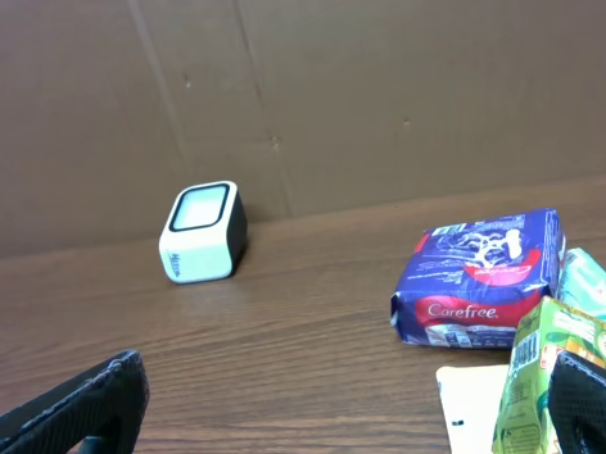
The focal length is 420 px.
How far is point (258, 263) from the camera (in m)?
0.541
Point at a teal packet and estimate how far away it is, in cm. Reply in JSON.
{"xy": [593, 293], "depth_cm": 33.3}
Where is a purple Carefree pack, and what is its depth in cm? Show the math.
Location: (479, 276)
Edge pixels: (401, 278), (557, 278)
Size in pixels = 557 - 401 = 156 px
Actual size ~ 12.0 cm
Depth = focal length * actual size / size in pixels = 420 * 12.0 / 156 = 32.3 cm
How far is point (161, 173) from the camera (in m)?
0.650
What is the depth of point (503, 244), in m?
0.339
